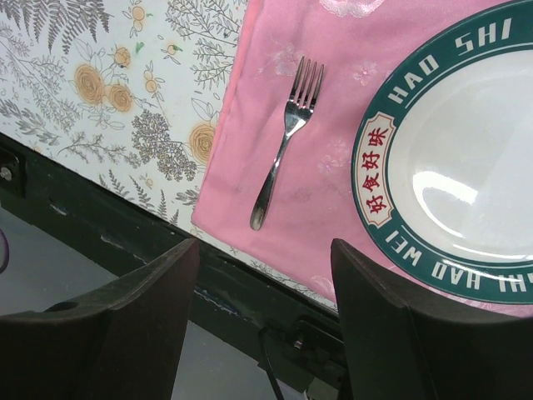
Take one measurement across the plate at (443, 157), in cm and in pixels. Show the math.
Physical size ≈ 18.3 cm
Edges: (442, 32), (442, 290)
Size in the image = 290 - 32 = 258 px
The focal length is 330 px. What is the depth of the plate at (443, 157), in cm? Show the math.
Depth = focal length × physical size / size in the image = 330 × 18.3 / 258 = 23.4 cm
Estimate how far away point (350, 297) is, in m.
0.114
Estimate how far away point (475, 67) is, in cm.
20.4
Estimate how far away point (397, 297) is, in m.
0.081
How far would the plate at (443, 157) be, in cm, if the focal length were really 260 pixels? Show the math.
Depth = focal length × physical size / size in the image = 260 × 18.3 / 258 = 18.4 cm
